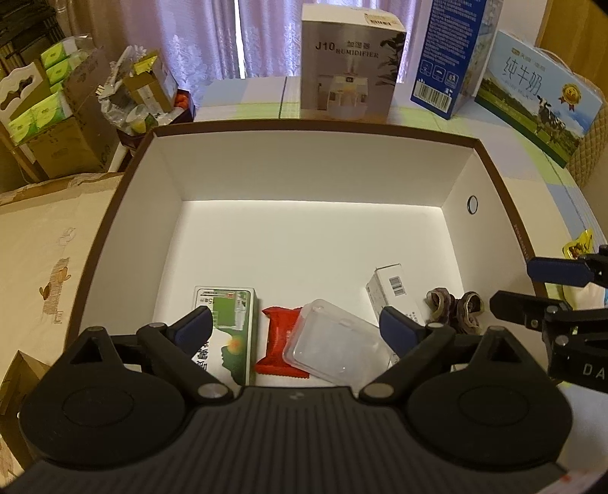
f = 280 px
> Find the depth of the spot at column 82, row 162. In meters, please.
0.731
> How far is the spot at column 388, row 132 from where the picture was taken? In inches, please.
9.3
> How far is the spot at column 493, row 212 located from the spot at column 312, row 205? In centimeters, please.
19.5
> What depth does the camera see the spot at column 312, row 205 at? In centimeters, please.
32.1
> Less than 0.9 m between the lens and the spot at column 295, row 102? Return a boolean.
true
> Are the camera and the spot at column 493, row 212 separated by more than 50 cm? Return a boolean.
false
